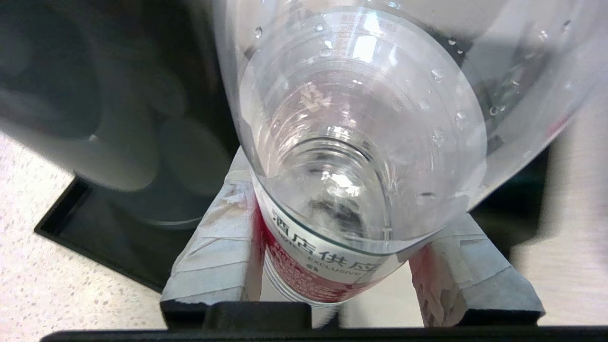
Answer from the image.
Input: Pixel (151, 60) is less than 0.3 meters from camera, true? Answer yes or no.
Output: yes
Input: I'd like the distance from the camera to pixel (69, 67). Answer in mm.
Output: 110 millimeters
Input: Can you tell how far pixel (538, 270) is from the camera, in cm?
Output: 21 centimeters
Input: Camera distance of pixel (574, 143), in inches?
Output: 10 inches
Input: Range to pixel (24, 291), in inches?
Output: 9 inches
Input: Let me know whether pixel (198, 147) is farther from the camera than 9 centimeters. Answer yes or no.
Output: yes
